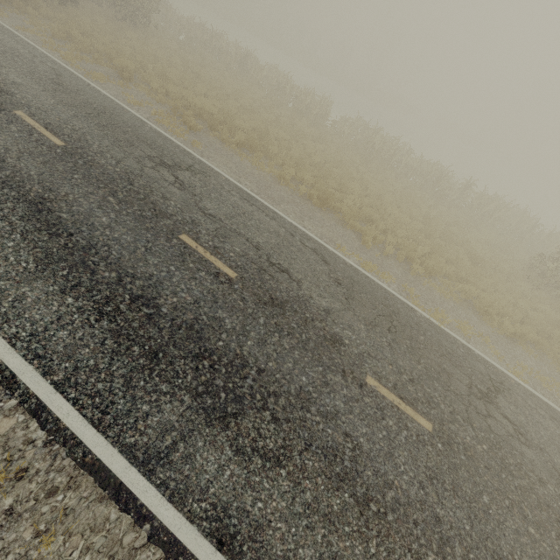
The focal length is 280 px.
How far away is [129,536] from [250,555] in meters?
1.42

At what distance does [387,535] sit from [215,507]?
2.48 meters

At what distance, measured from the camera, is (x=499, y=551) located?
4.33m

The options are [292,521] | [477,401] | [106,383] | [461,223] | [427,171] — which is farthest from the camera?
[427,171]

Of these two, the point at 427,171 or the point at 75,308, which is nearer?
the point at 75,308

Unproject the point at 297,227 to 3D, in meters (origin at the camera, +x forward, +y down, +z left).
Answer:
(8.95, -1.69, -0.55)

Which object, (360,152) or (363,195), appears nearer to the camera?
(363,195)

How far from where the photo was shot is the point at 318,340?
5855 mm

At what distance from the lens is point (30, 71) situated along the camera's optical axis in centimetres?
920

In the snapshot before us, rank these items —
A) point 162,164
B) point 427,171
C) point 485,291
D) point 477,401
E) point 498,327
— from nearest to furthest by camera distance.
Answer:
point 477,401, point 162,164, point 498,327, point 485,291, point 427,171

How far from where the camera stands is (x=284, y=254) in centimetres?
756

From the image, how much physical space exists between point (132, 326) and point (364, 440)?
4.34m

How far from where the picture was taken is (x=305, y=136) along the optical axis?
16.0 metres

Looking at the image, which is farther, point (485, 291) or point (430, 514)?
point (485, 291)

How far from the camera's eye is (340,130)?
1944 cm

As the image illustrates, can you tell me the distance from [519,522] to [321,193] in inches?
393

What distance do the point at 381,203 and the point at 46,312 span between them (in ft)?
42.9

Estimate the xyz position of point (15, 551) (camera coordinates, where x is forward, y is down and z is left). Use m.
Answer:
(2.84, 2.76, 2.68)

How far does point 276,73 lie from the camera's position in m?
20.8

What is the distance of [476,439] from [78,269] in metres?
8.31

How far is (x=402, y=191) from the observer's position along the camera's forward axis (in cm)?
1652
